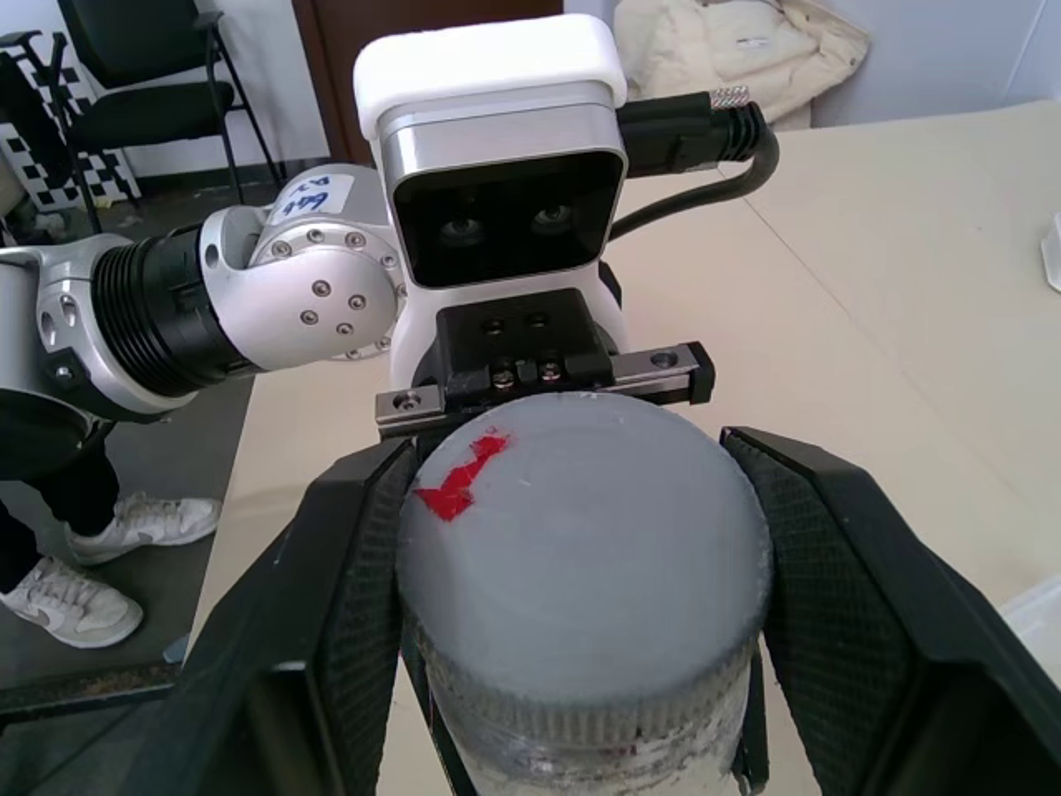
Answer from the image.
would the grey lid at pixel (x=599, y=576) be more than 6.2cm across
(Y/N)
N
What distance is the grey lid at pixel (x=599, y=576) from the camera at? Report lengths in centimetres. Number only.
7.6
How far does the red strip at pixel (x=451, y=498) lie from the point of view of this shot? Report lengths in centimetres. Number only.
8.5
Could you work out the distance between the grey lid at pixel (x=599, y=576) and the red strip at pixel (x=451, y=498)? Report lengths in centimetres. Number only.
2.2
